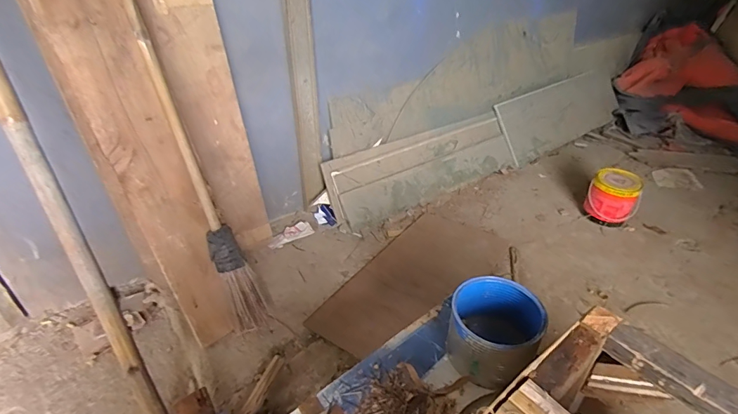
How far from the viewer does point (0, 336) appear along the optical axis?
1056mm

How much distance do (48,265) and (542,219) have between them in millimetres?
1554

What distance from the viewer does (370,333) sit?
1028 mm

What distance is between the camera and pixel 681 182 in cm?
162.6

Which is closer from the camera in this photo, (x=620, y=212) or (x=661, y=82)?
(x=620, y=212)

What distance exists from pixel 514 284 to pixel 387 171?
31.95 inches

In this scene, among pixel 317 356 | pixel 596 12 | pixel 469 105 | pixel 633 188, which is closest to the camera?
pixel 317 356

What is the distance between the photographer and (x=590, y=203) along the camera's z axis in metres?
1.416

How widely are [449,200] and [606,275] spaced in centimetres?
58.1

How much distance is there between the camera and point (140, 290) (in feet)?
3.895

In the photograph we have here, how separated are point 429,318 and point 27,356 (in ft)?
3.379

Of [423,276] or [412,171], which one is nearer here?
[423,276]

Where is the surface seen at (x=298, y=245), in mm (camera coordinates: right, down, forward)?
(-235, 128, 1315)

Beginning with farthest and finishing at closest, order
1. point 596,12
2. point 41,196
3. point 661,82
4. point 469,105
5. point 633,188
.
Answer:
point 661,82 → point 596,12 → point 469,105 → point 633,188 → point 41,196

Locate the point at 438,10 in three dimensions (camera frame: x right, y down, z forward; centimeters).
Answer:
(24.7, -69.5, 139.5)

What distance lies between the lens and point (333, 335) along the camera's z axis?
1038mm

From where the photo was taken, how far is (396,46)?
4.489 ft

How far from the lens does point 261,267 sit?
1.239 meters

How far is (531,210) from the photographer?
1.507 meters

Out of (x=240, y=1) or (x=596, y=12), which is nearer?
(x=240, y=1)

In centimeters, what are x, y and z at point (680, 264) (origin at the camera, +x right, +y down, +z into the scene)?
(98.8, 18.2, 125.3)

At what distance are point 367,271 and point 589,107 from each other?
1563mm

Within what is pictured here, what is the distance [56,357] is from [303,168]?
2.794ft
